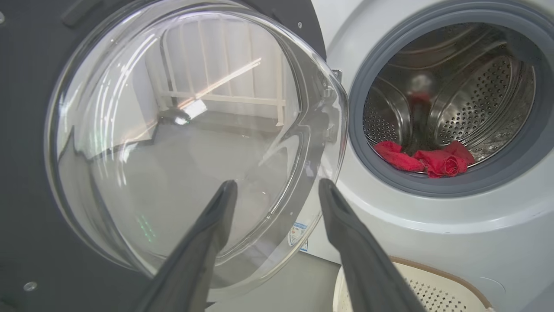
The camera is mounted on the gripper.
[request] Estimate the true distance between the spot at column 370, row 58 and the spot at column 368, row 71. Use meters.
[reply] About 0.022 m apart.
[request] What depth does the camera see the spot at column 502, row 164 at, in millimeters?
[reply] 349 mm.
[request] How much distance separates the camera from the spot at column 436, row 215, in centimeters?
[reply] That's 43.4 cm.
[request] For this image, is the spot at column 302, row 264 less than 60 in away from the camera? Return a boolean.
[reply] true
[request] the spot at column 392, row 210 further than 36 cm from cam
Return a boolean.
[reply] true
